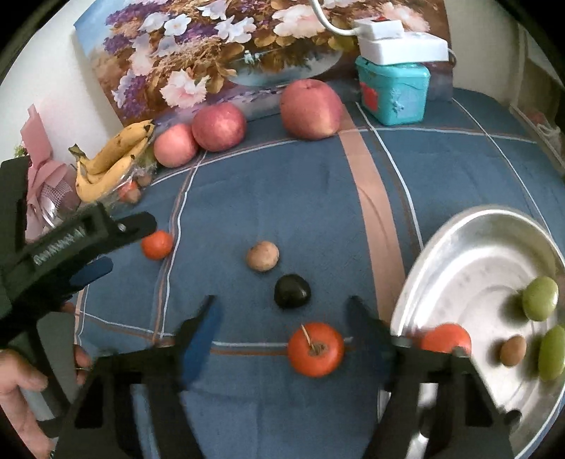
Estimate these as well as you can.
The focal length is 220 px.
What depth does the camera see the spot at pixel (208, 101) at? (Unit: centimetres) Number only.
26.8

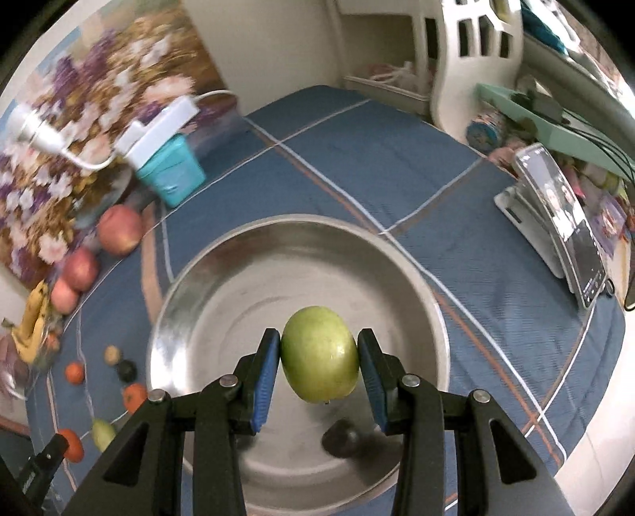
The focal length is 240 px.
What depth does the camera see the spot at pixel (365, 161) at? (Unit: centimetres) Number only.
25.2

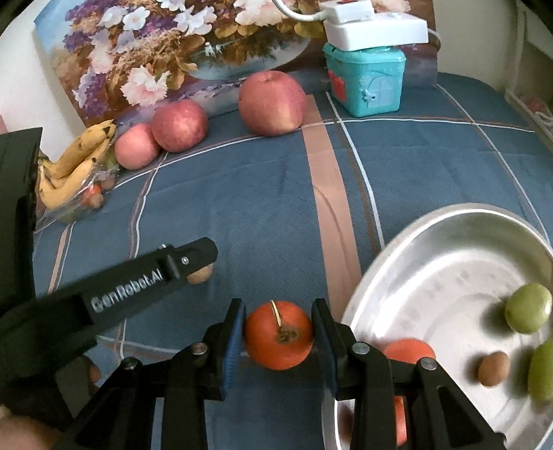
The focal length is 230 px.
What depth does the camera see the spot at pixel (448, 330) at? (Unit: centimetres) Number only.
11.4

